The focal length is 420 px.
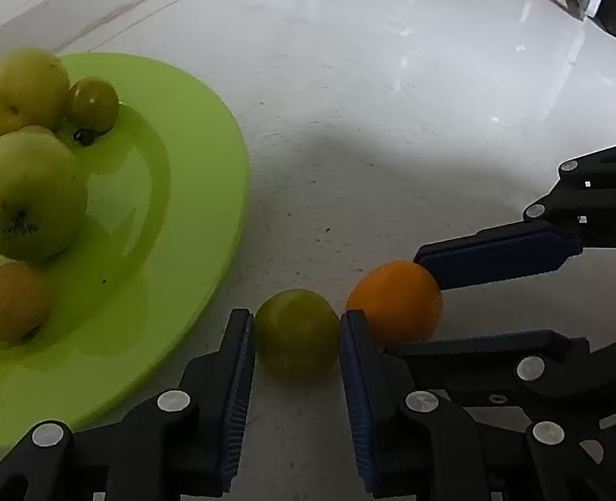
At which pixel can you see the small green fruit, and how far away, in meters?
(299,334), 0.123 meters

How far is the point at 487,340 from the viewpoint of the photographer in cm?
10.2

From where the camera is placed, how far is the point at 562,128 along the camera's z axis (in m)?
0.247

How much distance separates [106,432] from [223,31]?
0.919 feet

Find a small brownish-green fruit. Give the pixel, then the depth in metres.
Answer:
[15, 303], 0.117 metres

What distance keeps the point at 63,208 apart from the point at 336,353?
0.108 m

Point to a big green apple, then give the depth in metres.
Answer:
[27,196], 0.121 metres

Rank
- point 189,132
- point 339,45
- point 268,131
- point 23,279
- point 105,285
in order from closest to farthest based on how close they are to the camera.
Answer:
point 23,279, point 105,285, point 189,132, point 268,131, point 339,45

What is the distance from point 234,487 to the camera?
0.384 ft

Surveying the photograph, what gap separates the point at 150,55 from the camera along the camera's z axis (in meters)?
0.248

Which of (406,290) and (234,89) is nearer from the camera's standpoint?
(406,290)

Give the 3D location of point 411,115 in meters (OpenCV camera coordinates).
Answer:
(0.061, -0.077, 0.231)

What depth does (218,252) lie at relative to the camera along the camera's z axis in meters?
0.145

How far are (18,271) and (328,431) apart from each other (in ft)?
0.390

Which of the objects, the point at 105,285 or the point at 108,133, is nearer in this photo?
the point at 105,285

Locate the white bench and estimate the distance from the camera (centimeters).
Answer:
(440, 79), 26.0 centimeters

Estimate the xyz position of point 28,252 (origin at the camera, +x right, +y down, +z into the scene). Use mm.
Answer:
(-102, 3, 131)

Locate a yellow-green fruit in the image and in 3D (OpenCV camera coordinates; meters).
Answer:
[25, 91], at (-0.132, -0.072, 0.155)

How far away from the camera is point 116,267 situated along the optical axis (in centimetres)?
15.1

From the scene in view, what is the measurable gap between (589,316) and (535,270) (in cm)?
6.9

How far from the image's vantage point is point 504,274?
0.441 feet

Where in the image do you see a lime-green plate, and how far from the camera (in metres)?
[192, 244], 0.149 metres

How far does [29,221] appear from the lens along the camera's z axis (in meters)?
0.124
